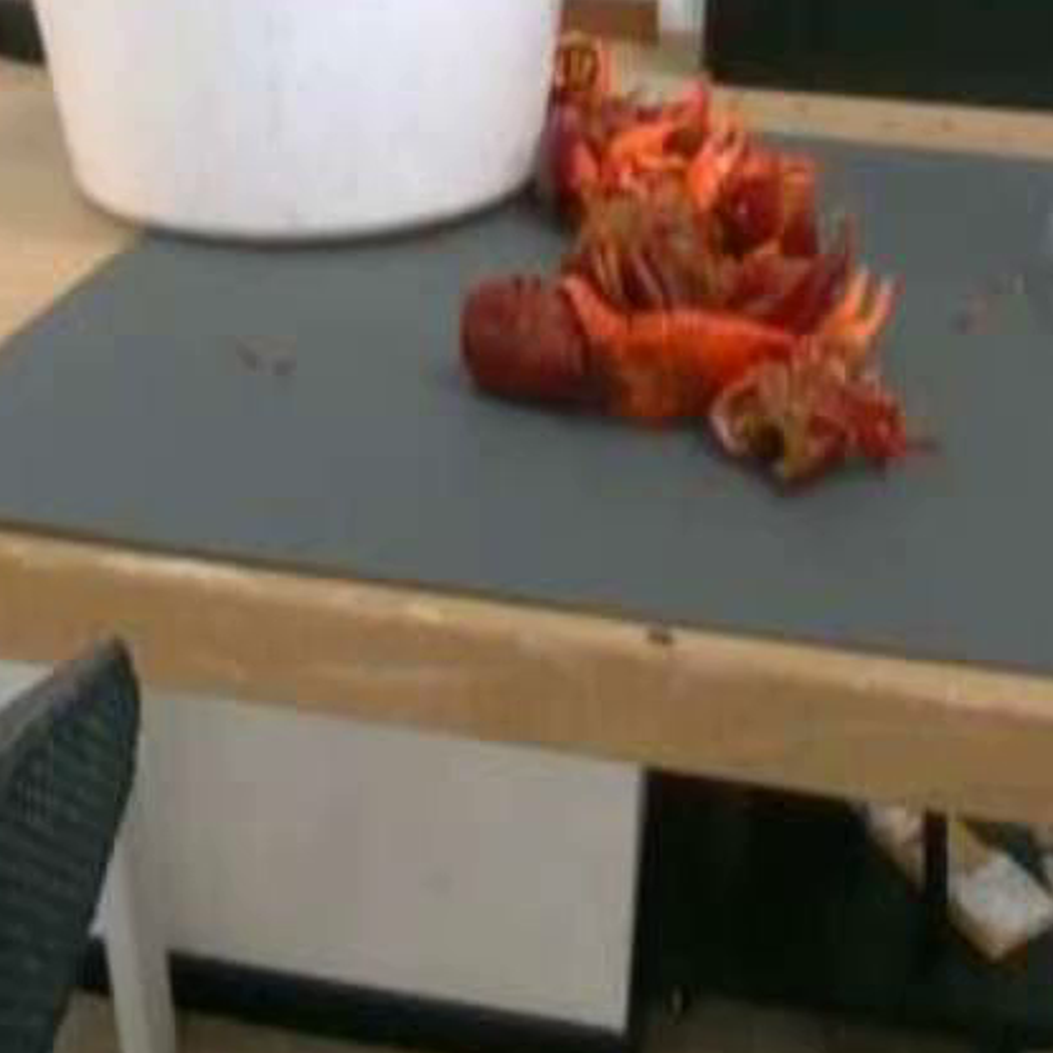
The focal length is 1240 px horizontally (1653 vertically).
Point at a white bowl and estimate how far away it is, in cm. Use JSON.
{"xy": [300, 31], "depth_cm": 39.8}
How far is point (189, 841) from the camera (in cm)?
117.6
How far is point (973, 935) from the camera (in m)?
1.214
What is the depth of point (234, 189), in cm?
42.3
